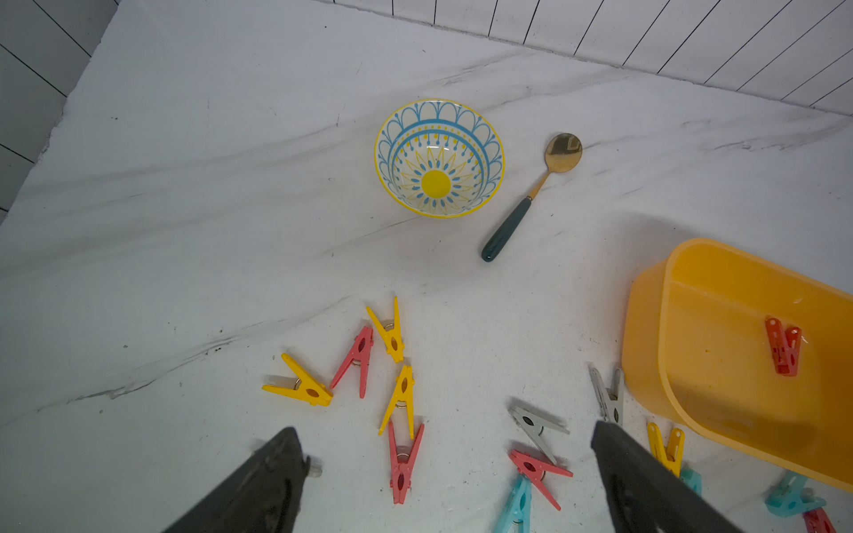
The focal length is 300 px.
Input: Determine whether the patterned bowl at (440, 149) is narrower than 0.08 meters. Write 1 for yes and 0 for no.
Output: 0
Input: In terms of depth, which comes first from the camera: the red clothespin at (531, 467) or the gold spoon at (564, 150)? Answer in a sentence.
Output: Of the red clothespin at (531, 467) and the gold spoon at (564, 150), nearest the camera position is the red clothespin.
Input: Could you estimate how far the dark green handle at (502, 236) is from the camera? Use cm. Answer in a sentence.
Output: The camera is separated from the dark green handle at (502, 236) by 30.8 centimeters.
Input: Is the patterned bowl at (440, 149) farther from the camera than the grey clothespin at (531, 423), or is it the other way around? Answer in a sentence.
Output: Between the patterned bowl at (440, 149) and the grey clothespin at (531, 423), the more distant from the lens is the patterned bowl.
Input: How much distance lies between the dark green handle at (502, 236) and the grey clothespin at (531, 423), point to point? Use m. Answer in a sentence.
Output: The distance of the dark green handle at (502, 236) from the grey clothespin at (531, 423) is about 0.167 meters.
